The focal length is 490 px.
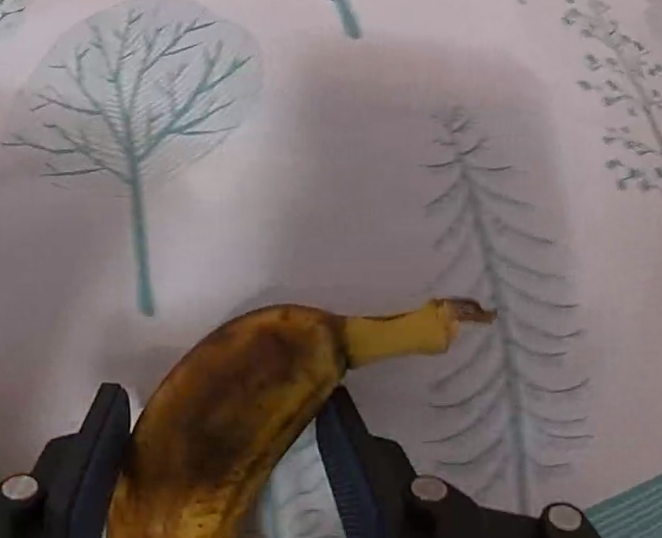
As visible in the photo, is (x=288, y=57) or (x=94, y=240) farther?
(x=288, y=57)

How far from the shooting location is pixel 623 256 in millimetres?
162

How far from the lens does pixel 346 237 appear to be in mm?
149

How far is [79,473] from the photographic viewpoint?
0.074 metres

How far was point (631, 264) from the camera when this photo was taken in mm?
161

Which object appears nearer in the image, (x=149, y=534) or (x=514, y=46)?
(x=149, y=534)

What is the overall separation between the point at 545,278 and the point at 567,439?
0.055m

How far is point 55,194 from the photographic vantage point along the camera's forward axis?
5.52 inches

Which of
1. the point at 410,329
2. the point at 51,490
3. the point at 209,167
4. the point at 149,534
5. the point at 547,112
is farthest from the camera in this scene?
the point at 547,112

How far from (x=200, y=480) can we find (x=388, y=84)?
14.1 centimetres

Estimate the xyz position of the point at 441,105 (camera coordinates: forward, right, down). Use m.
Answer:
(0.165, 0.042, -0.058)

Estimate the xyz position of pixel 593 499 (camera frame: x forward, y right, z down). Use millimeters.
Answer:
(140, 99, 79)

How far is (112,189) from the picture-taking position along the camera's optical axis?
143 millimetres

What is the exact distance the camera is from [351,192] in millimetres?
153

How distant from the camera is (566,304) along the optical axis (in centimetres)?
15.4

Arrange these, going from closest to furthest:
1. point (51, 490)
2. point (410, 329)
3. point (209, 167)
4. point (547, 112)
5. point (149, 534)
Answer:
point (51, 490)
point (149, 534)
point (410, 329)
point (209, 167)
point (547, 112)

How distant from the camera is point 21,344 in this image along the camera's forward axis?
0.128 meters

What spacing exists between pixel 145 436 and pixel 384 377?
0.072 m

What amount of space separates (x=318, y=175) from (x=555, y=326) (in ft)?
0.312

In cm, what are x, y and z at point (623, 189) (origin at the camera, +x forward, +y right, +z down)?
(16.9, 12.2, -3.1)

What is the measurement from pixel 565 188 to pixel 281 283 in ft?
0.367

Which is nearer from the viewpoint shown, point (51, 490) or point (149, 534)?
point (51, 490)

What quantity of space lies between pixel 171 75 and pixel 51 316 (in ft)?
0.309
